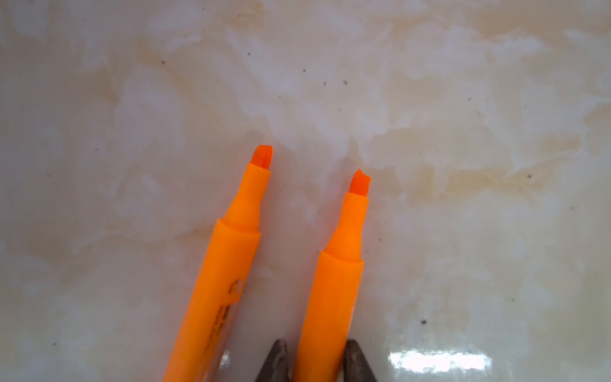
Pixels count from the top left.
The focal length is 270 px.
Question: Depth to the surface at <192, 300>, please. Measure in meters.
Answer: 0.086 meters

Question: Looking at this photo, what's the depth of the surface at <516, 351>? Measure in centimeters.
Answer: 9.4 centimeters

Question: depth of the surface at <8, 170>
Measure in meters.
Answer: 0.098 meters

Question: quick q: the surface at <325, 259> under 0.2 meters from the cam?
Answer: yes

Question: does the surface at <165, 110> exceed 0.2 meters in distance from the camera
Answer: no

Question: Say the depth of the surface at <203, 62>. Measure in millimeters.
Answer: 95 millimeters

